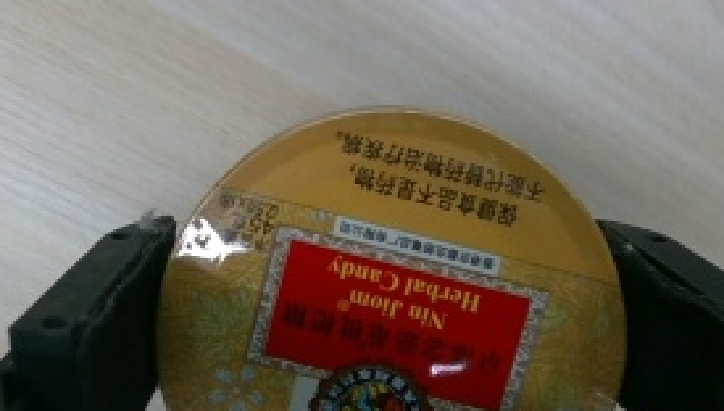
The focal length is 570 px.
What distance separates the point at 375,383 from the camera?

about 7.4 cm

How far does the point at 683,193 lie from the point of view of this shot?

about 13.4 cm

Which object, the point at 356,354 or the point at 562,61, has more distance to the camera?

the point at 562,61

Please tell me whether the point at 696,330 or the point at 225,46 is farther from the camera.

the point at 225,46

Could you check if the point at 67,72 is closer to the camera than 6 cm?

nope

